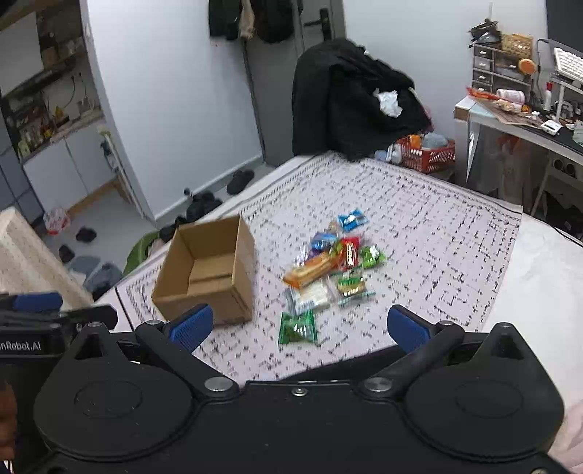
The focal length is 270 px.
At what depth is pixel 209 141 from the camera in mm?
1509

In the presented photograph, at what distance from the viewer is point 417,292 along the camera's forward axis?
414mm

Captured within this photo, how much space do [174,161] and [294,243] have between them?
3.841 feet

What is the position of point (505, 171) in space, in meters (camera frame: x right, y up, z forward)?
(0.704, 0.237, 0.709)

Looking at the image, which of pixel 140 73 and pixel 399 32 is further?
pixel 140 73

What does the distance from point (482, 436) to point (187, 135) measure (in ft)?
5.376

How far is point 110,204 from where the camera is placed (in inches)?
71.04

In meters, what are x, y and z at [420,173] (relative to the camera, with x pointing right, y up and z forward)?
(0.336, 0.187, 0.689)

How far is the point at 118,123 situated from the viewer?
3.446ft

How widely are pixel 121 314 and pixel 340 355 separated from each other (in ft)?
1.470

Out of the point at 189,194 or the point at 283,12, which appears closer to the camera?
the point at 283,12

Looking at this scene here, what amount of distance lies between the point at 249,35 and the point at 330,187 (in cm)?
107.0

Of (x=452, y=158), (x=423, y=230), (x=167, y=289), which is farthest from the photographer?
(x=452, y=158)

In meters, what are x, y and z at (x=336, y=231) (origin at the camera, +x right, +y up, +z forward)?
(0.076, 0.020, 0.549)

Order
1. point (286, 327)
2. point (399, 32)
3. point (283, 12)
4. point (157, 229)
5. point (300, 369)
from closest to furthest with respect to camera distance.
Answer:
point (300, 369) < point (286, 327) < point (399, 32) < point (283, 12) < point (157, 229)

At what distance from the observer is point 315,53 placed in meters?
0.696

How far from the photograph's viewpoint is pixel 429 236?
507mm

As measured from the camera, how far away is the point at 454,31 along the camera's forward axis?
0.641 meters

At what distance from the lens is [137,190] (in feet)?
4.428

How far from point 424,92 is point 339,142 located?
515 millimetres

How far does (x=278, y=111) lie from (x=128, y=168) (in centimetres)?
94.0

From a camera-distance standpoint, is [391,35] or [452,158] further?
[391,35]

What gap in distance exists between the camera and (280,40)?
1.142m
